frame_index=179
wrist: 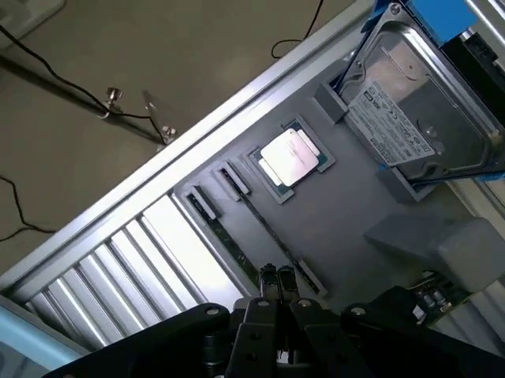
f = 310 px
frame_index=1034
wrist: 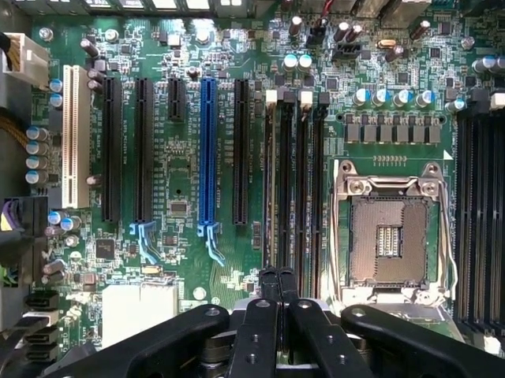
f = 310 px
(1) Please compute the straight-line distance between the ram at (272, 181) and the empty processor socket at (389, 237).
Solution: 8.3 centimeters
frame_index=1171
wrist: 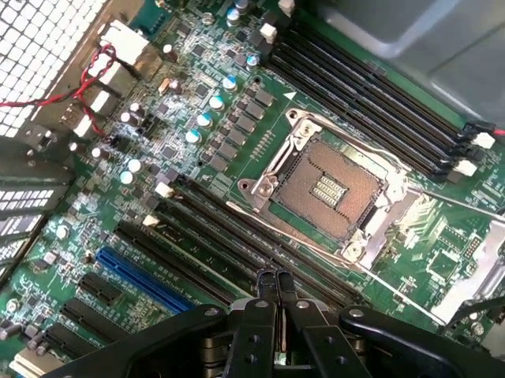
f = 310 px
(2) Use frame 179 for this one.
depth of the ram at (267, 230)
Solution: 28.7 centimeters
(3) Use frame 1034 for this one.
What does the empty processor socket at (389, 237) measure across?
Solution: 4.7 centimeters
